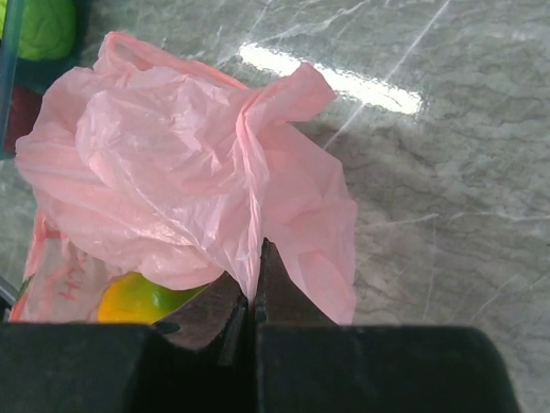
Q1. Guess how far the surface at 375,147 is from the lens. Use cm.
A1. The depth is 27.5 cm.

Q2. Is the surface at 497,320 further away from the camera than the surface at 207,185?
A2. yes

Q3. Estimate the distance that separates the surface at 375,147 and the surface at 207,185. Use cm.
A3. Approximately 16.5 cm.

Q4. From this vantage point, how far off is the surface at 520,19, in cm?
A4. Maybe 23.2 cm.

